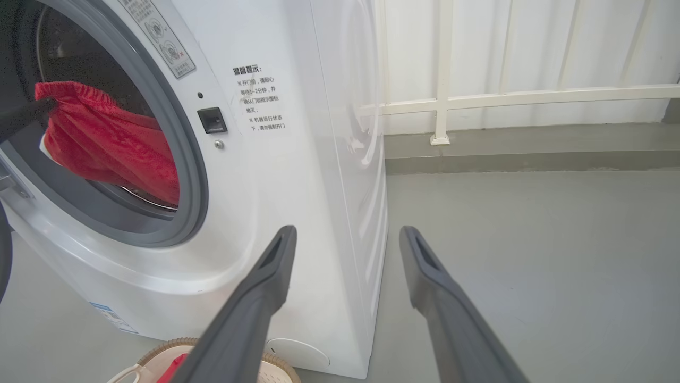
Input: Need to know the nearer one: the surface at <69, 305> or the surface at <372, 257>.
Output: It's the surface at <372, 257>.
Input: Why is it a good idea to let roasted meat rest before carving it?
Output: Resting helps the meat hold on to its juices, so less runs out when it is cut.
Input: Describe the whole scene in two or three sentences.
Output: A white front-loading washing machine stands open on a grey floor, with red cloth hanging at its round door opening. A basket with something red in it sits below, and a white railing runs along the wall behind. Two dark gripper fingers reach in from the bottom of the view.
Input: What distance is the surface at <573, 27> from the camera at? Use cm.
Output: I'd estimate 69.9 centimeters.
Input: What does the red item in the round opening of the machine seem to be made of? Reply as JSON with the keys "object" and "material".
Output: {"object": "red item", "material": "fabric"}
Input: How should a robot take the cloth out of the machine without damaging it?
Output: Grip a good fold of the cloth and pull it out slowly so it doesn't snag on the rim of the opening.
